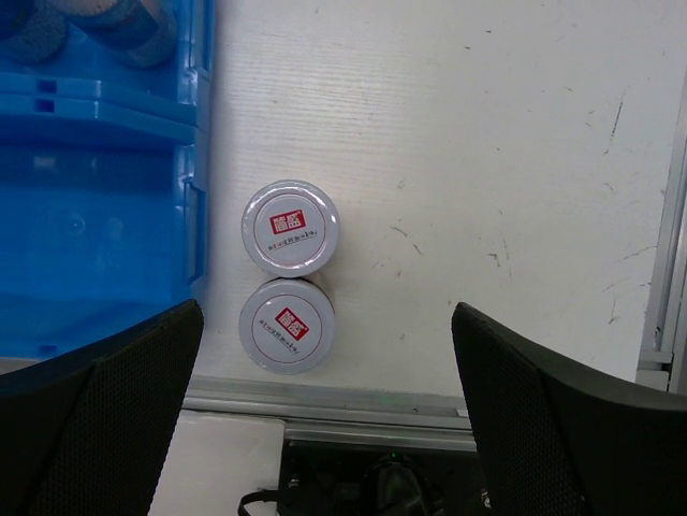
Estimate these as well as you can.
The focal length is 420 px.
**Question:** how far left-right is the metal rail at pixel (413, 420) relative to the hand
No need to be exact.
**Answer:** Approximately 7 cm right.

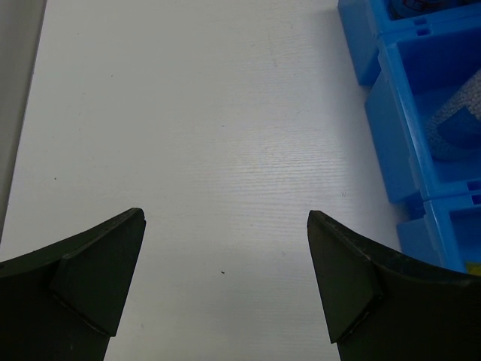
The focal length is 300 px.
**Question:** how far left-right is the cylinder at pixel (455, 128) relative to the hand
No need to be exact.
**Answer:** Approximately 22 cm right.

